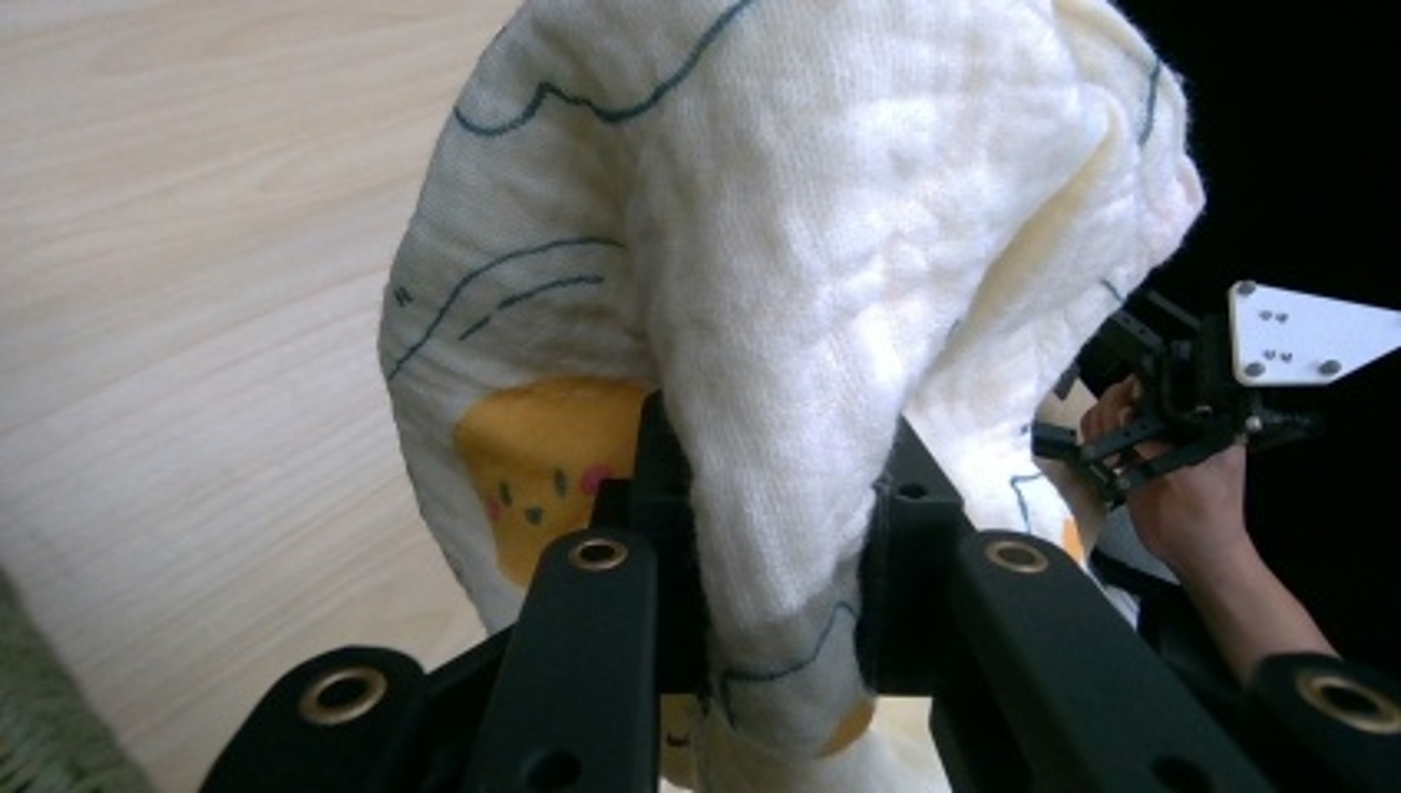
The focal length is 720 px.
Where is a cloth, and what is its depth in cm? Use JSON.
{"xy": [804, 213], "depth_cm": 6.8}
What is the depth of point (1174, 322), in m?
0.409
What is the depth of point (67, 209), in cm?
25.4
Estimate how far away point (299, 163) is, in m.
0.304
